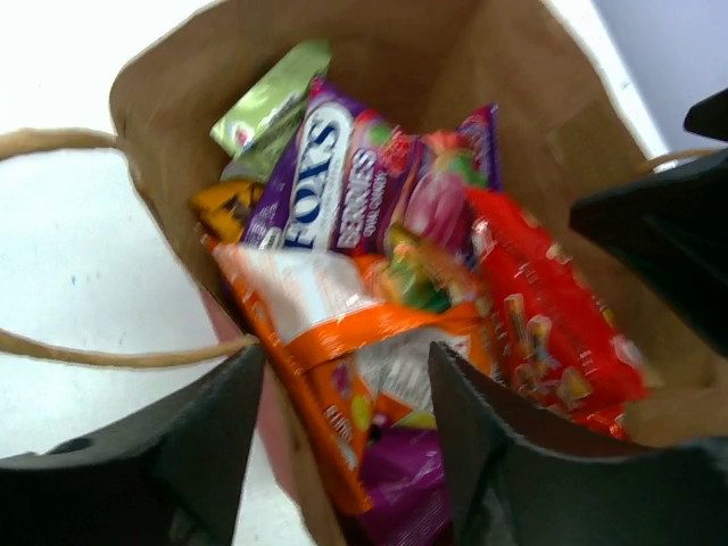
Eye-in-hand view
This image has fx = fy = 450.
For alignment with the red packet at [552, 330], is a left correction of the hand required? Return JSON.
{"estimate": false}
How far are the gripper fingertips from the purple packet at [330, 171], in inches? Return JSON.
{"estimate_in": 4.5}
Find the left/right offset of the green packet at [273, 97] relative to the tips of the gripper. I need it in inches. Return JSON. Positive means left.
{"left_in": 1.8}
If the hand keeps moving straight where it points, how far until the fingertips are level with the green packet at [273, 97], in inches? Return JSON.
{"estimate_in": 6.1}
